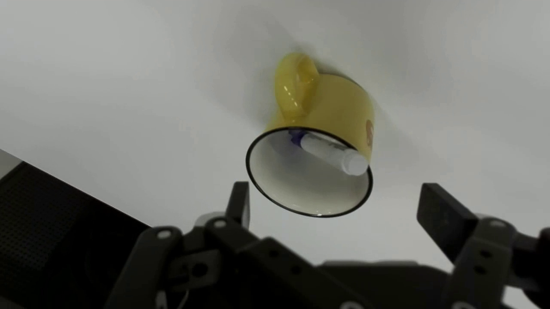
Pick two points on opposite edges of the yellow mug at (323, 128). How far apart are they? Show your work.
Actual span ~ 11.9 cm
Opposite edges: (294, 212), (342, 77)
Span in pixels = sqrt((342 - 294)**2 + (212 - 77)**2) = 143 px
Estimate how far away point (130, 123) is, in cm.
39.5
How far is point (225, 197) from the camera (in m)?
0.448
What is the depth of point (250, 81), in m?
0.297
